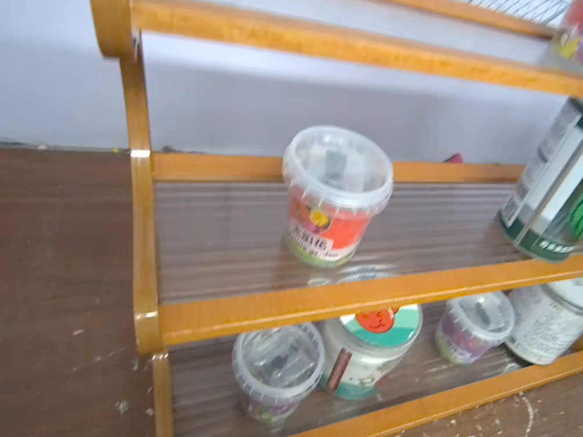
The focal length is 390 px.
| nearer item, the point at 360,260 vs the point at 95,298 | point at 360,260 |
| nearer item, the point at 566,305 vs the point at 553,45 | point at 553,45 |
| nearer item, the point at 168,303 vs the point at 5,54 | point at 168,303 |
| the point at 459,11 distance from lens (millimetres) | 264 |
| the point at 168,303 distance from the point at 95,298 (millimetres) | 205 |
